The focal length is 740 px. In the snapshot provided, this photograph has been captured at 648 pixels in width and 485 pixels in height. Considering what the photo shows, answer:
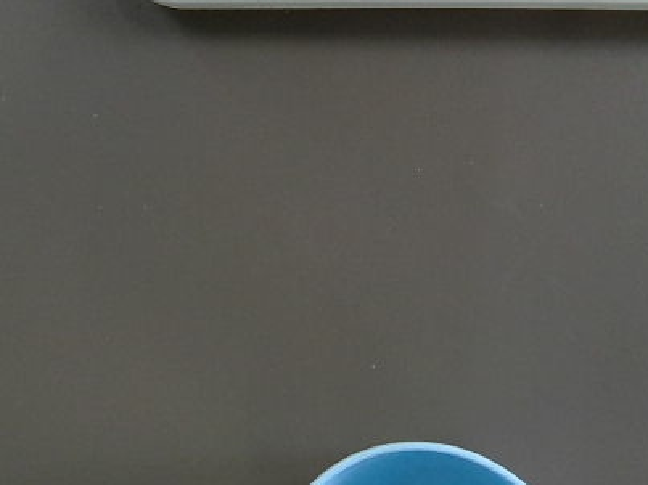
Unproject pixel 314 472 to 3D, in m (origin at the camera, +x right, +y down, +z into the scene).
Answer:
(-0.003, 0.083, 0.269)

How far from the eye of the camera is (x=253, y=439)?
0.28 m

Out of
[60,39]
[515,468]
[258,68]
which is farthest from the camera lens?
[60,39]

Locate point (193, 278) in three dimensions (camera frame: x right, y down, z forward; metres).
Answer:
(-0.051, 0.014, 0.290)

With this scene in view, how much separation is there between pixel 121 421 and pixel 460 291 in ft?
0.45

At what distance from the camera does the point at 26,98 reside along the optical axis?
31.9 cm

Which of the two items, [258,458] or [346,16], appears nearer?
[258,458]

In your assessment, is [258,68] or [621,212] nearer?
[621,212]

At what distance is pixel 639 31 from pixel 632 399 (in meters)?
0.13

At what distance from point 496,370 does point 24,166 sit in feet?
0.68

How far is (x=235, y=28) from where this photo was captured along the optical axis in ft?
1.00

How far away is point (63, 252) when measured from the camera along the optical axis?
30.3 cm

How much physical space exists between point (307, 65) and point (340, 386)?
0.13 meters

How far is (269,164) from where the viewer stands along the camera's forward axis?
0.958ft

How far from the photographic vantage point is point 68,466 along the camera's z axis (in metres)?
0.29

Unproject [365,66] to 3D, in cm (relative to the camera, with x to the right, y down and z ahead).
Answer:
(1.6, -6.9, 29.1)

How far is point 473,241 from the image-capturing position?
0.27 meters

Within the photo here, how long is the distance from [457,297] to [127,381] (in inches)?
5.10

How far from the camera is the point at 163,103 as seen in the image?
306 millimetres

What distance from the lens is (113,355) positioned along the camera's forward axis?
0.29 meters

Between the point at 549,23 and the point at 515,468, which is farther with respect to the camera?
the point at 549,23

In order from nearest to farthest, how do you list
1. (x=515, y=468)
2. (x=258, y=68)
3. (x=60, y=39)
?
(x=515, y=468), (x=258, y=68), (x=60, y=39)

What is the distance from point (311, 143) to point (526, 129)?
8.2 centimetres
